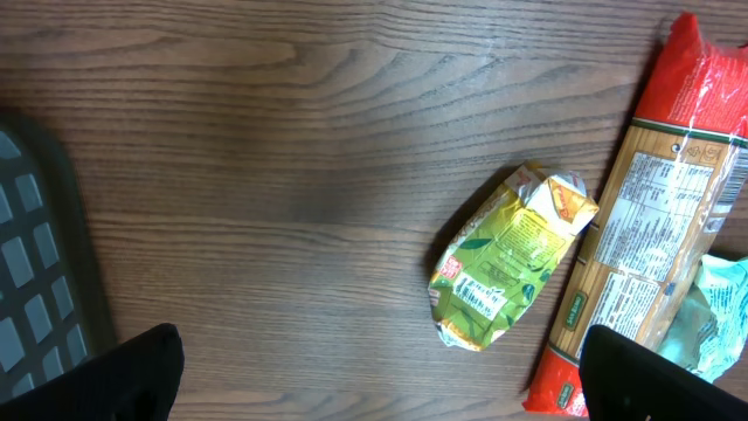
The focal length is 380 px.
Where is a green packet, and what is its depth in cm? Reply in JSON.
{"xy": [510, 244], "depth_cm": 24.3}
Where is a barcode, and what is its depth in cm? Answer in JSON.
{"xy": [484, 298], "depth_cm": 26.2}
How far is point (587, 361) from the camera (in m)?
0.09
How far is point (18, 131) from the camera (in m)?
0.23
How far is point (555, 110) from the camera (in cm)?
26.2
